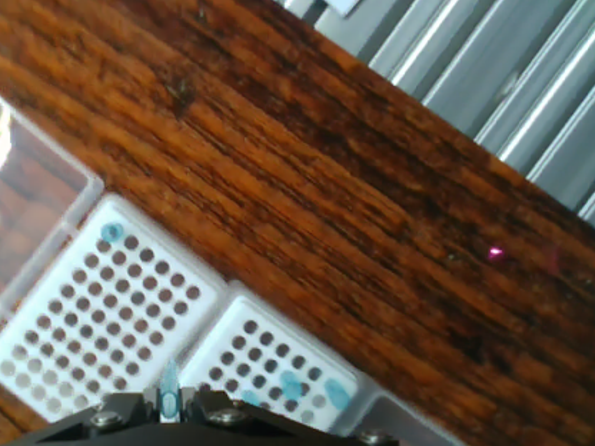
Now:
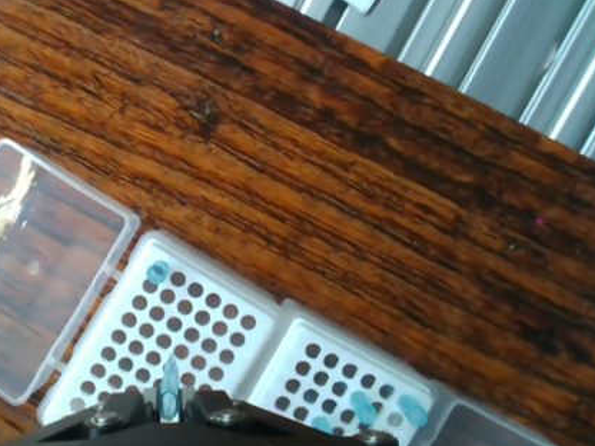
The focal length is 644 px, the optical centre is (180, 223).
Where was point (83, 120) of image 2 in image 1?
[61, 80]
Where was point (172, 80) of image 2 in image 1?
[152, 53]
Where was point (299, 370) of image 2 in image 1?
[235, 344]
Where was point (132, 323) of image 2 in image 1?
[82, 280]
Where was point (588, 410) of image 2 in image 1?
[504, 420]
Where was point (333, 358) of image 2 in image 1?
[269, 336]
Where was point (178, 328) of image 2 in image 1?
[125, 289]
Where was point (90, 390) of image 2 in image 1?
[34, 340]
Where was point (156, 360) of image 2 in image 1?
[100, 319]
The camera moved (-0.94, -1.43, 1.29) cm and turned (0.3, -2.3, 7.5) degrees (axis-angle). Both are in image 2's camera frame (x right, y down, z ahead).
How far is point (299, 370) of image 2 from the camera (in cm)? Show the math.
In image 1: (235, 344)
Lens distortion: small
With the camera's turn undone = (235, 344) rotated by (-0.3, 2.3, -7.5) degrees = (277, 338)
Shift in y = 338 - 370 = -32 px
Pixels from centre = 338 - 223 = 115 px
Depth = (focal length * move down - pixels from centre * move ahead) / shift = (644 * (-1.43) - 115 * 1.29) / (-32) = (-920.92 - 148.35) / (-32) = -1069.27 / (-32) = 33.4 cm
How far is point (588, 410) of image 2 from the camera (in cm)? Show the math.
In image 1: (504, 420)
Lens distortion: small
With the camera's turn undone = (504, 420) rotated by (-0.3, 2.3, -7.5) degrees = (561, 381)
Shift in y = 381 - 410 = -29 px
Pixels from centre = 381 - 223 = 158 px
Depth = (focal length * move down - pixels from centre * move ahead) / shift = (644 * (-1.43) - 158 * 1.29) / (-29) = (-920.92 - 203.82) / (-29) = -1124.74 / (-29) = 38.8 cm
